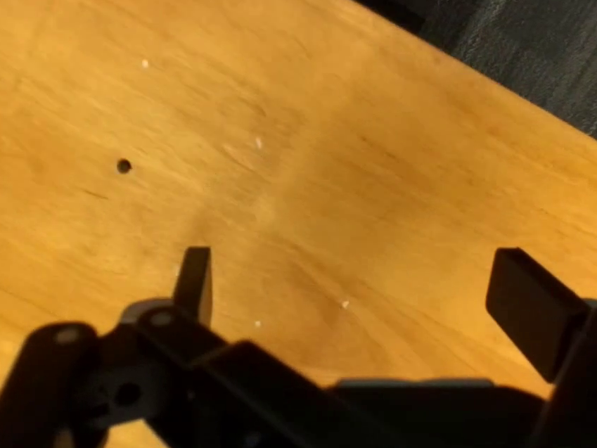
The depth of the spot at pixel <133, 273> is 0.33 m.
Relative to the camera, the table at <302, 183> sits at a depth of 0.32 m.
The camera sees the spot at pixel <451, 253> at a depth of 0.33 m.
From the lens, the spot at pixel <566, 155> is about 0.33 m away.
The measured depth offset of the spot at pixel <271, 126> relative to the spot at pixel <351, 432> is 0.24 m.
